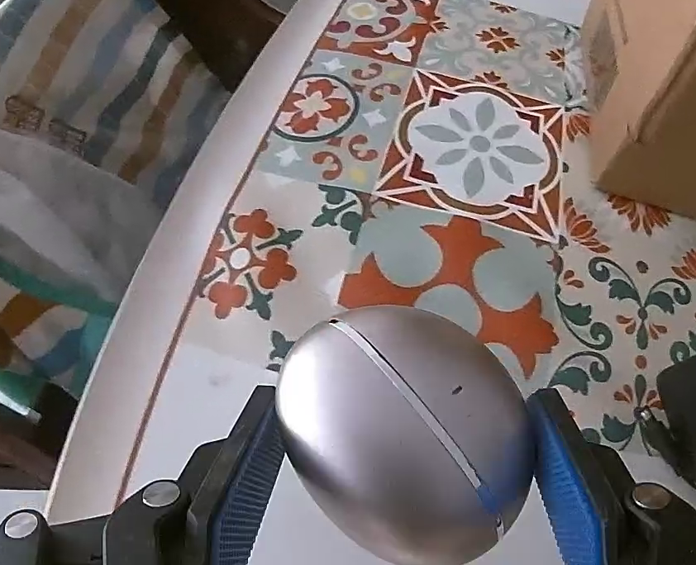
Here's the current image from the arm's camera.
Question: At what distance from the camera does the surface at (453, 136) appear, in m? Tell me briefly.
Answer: Seen from the camera, the surface at (453, 136) lies at a depth of 0.251 m.

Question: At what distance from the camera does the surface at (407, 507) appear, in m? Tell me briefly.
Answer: Seen from the camera, the surface at (407, 507) lies at a depth of 0.096 m.

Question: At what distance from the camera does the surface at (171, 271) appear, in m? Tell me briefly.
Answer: Seen from the camera, the surface at (171, 271) lies at a depth of 0.213 m.

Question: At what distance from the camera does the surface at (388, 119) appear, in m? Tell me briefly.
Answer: Seen from the camera, the surface at (388, 119) lies at a depth of 0.255 m.

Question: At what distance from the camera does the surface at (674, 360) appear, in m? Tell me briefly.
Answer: Seen from the camera, the surface at (674, 360) lies at a depth of 0.195 m.

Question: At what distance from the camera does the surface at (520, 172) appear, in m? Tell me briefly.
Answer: Seen from the camera, the surface at (520, 172) lies at a depth of 0.241 m.

